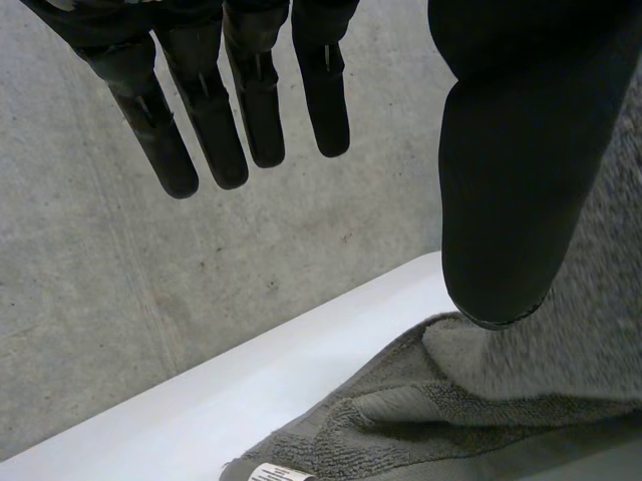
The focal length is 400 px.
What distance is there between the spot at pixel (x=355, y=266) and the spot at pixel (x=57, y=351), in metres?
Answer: Approximately 0.551 metres.
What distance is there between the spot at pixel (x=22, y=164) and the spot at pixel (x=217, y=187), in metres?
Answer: Approximately 0.276 metres.
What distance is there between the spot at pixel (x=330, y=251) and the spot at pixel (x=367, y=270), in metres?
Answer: Approximately 0.109 metres.
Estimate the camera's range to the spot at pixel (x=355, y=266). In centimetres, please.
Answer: Approximately 85.8 centimetres.
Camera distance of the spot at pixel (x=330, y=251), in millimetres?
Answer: Approximately 824 millimetres.
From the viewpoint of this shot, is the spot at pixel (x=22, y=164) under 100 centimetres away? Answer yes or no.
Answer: Yes.
